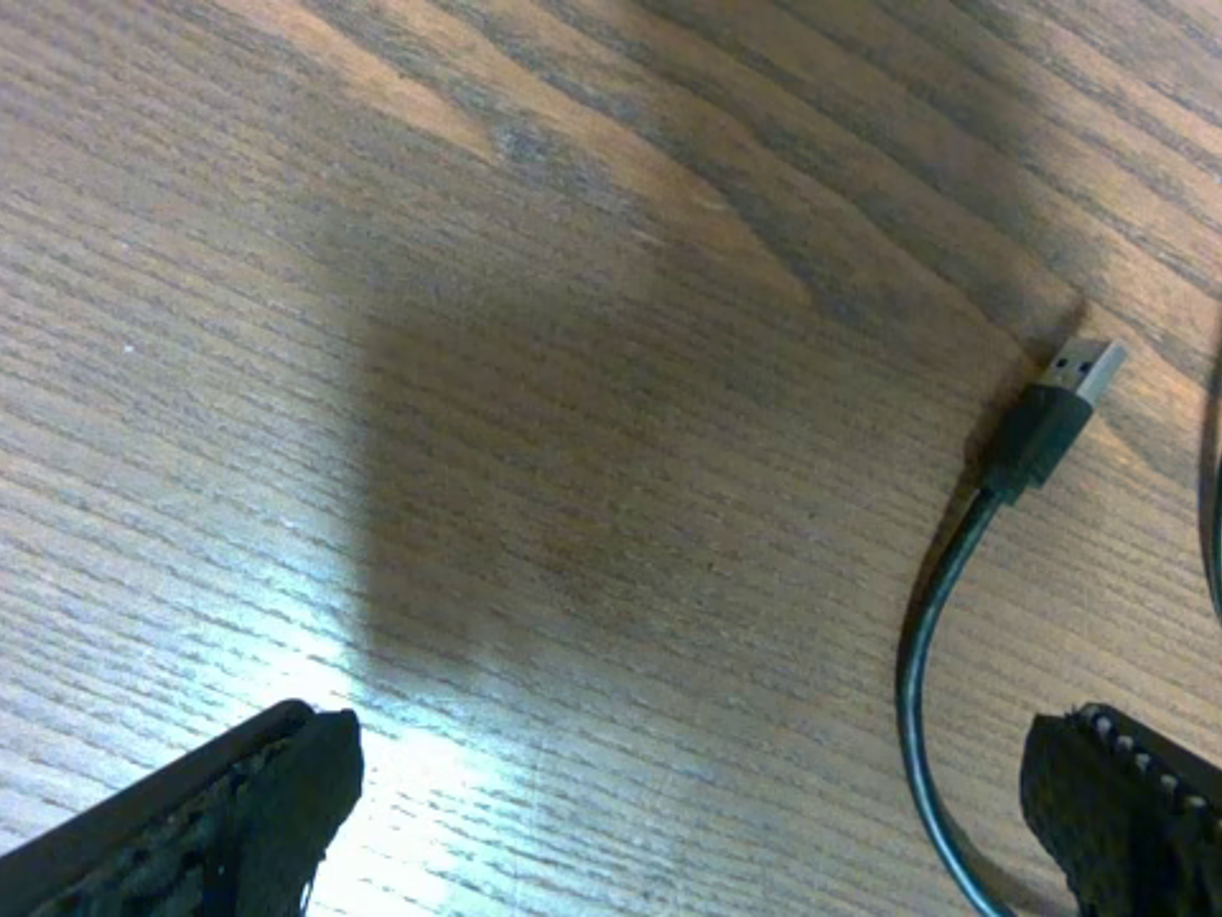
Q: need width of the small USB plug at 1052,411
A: 0.5 inches
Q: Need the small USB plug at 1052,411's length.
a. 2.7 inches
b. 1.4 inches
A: b. 1.4 inches
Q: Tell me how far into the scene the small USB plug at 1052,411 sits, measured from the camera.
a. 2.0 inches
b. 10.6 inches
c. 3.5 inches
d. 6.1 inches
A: d. 6.1 inches
